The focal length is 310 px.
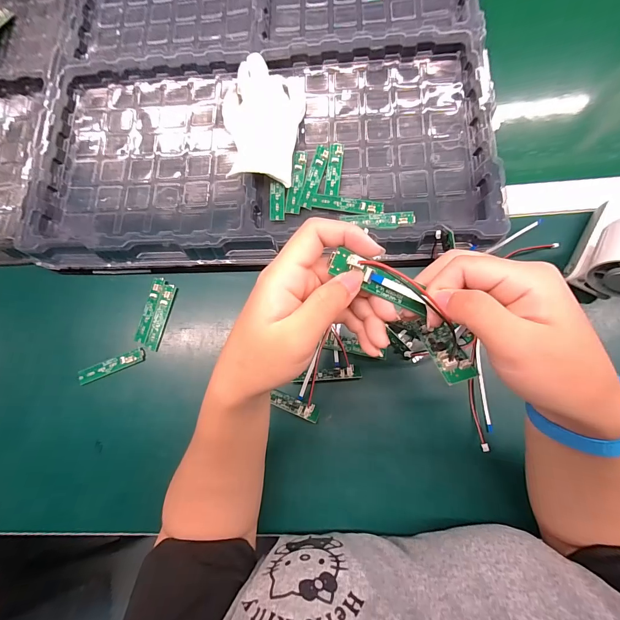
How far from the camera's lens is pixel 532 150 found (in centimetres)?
39.5

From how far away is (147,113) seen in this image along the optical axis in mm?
426

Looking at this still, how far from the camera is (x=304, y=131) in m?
0.399

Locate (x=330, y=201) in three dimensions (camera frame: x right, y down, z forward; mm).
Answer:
(25, -129, 371)

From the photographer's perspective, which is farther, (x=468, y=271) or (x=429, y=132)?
(x=429, y=132)

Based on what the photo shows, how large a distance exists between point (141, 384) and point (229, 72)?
0.428m

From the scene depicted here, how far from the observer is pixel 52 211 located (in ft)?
1.315

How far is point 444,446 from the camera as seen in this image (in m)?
0.346

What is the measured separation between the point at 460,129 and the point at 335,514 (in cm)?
46.5

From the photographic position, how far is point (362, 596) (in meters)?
0.224

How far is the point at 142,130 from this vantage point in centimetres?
42.4

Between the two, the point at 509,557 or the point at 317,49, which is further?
the point at 317,49

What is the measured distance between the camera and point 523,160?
402mm

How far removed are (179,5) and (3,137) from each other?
32.8 cm

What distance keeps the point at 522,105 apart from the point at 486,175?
109.4 cm

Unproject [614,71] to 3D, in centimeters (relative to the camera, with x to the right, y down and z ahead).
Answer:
(81.3, -63.5, 83.3)

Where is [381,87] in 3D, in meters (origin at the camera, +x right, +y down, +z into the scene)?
(0.092, -0.285, 0.401)

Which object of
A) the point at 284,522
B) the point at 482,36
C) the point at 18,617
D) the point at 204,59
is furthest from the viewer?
the point at 18,617

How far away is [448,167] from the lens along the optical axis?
1.218ft

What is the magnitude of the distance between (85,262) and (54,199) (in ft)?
0.310

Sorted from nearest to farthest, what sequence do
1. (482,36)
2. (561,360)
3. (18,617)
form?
(561,360) < (482,36) < (18,617)

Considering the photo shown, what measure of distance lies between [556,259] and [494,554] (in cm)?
31.9

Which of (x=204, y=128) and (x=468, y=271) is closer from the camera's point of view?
(x=468, y=271)
